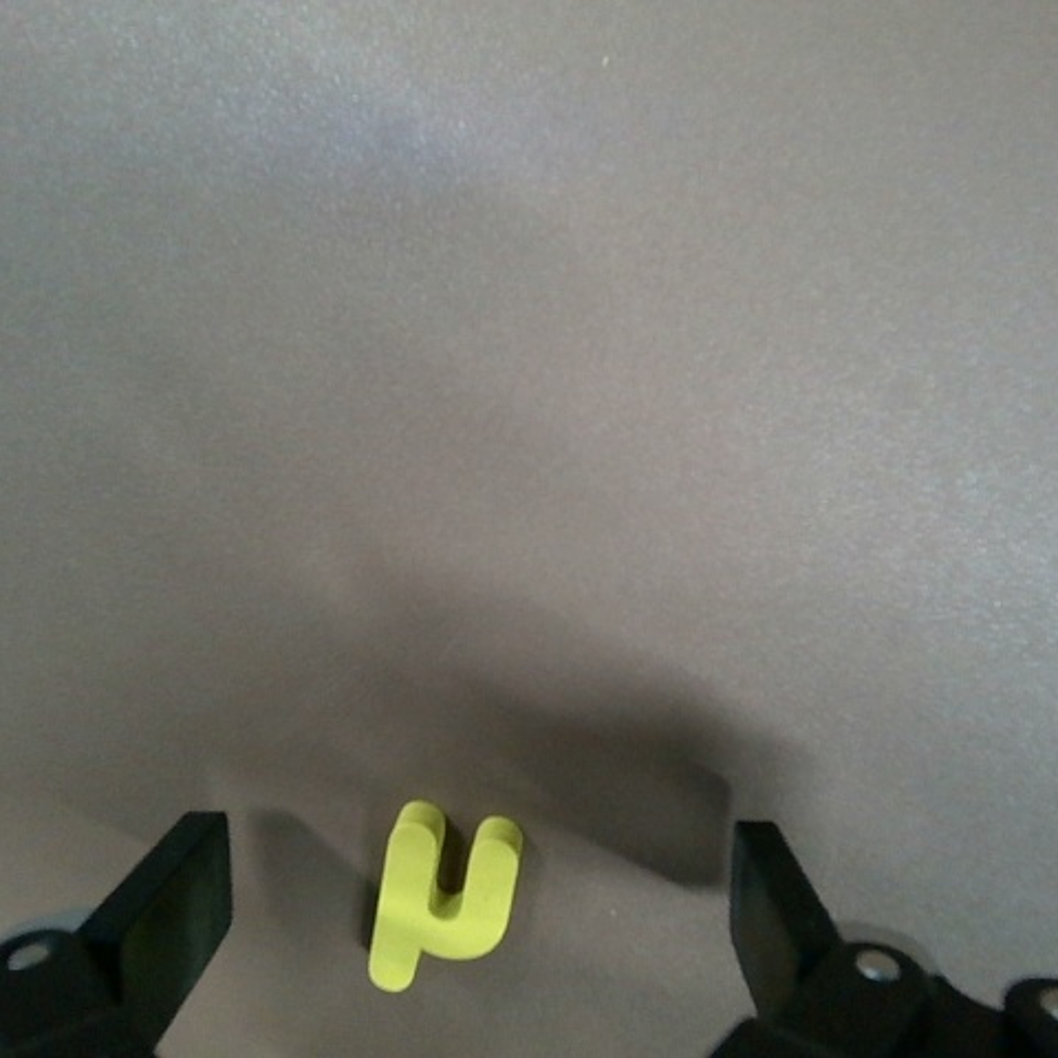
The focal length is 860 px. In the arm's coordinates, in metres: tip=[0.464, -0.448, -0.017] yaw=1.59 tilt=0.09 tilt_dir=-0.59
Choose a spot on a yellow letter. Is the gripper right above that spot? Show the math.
Yellow letter: pixel (437, 924)
Spot straight below the gripper: (482, 861)
Error right in the image: about -0.005 m
Error up in the image: about 0.000 m
Image right, in the arm's axes = (cos(yaw), sin(yaw)) = (cos(1.59), sin(1.59)) = (-0.019, 1.000)
Image up, in the arm's axes = (-sin(yaw), cos(yaw)) = (-1.000, -0.019)
Move = error right * image right + error up * image up = -0.005 * (-0.019, 1.000) + 0.000 * (-1.000, -0.019) = (0.000, -0.005) m
New position = tip + move = (0.464, -0.448) + (0.000, -0.005) = (0.464, -0.453) m
Distance to move = sqrt(0.000^2 + (-0.005)^2) = 0.005 m
Lined up (within 0.02 m)? 0.005 < 0.02, so yes
